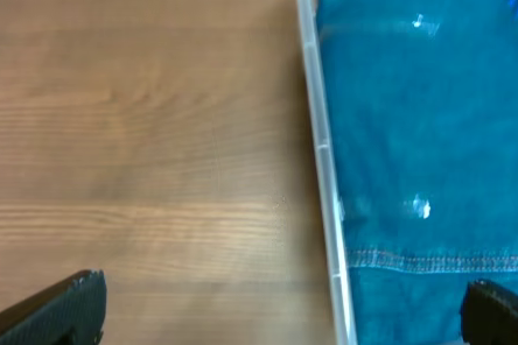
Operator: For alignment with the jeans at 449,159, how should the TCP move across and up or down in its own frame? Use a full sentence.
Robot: The alignment correction needed for the jeans at 449,159 in gripper coordinates is 4.5 in right and 1.8 in down.
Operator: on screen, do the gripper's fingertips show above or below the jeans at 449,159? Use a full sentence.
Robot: The gripper's fingertips appear below the jeans at 449,159 in the 2D image.
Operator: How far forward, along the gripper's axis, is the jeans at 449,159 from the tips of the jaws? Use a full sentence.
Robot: The remaining forward travel before the fingers are even with the jeans at 449,159 is 6.7 in.
